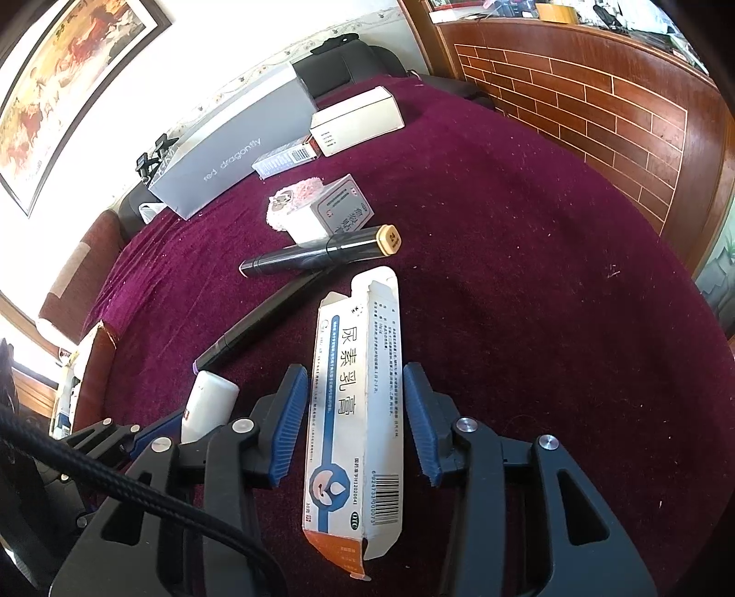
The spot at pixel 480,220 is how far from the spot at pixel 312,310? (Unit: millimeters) 119
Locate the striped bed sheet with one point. Can't see any striped bed sheet
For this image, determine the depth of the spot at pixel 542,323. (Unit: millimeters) 109
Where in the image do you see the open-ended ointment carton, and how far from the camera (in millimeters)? 354,413, 103 mm
